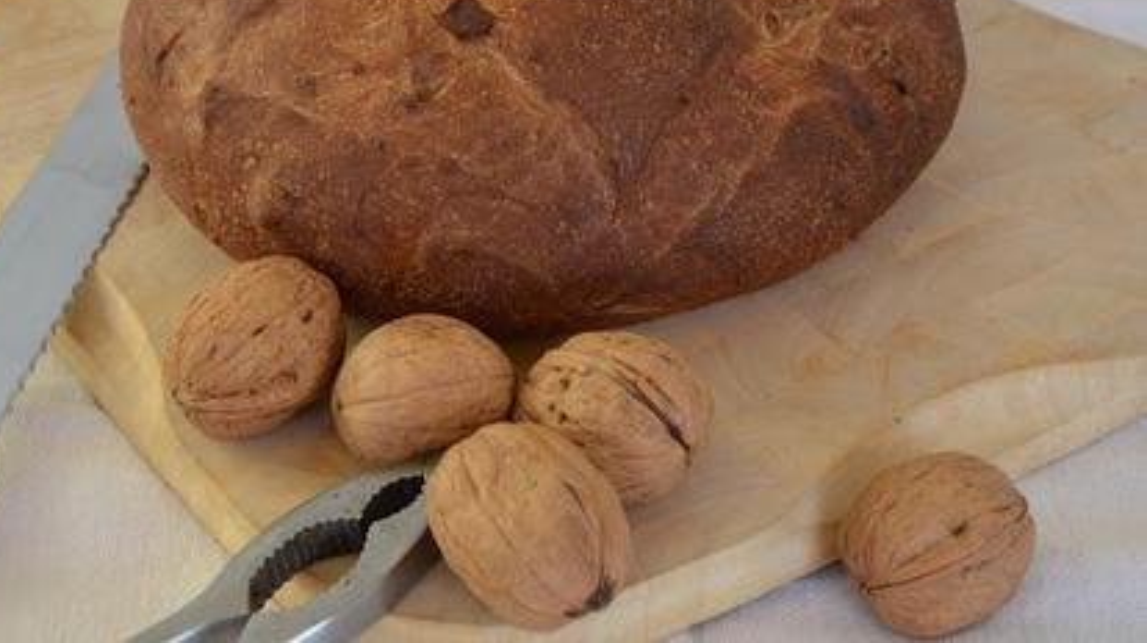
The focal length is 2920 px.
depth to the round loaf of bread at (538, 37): 0.65 m
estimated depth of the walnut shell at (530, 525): 0.58 m
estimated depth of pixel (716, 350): 0.67 m
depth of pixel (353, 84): 0.65 m
